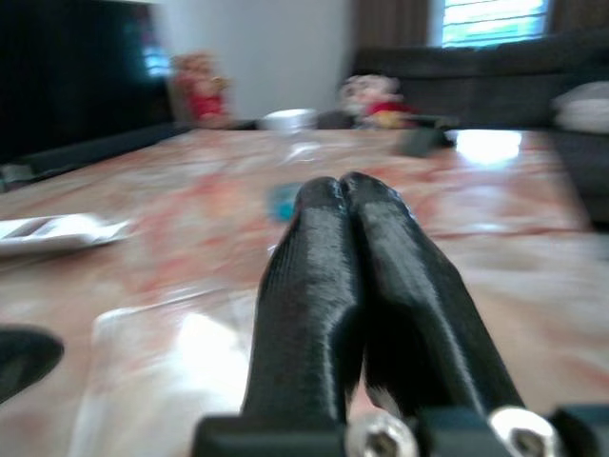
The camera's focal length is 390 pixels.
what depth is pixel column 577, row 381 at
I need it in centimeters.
21.4cm
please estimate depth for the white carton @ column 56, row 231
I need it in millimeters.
389mm
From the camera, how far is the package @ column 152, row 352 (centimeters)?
26.4cm
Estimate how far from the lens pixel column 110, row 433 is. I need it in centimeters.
20.8cm
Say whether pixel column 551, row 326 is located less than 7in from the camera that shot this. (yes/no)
No
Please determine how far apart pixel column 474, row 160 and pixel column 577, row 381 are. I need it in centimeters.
45.7cm
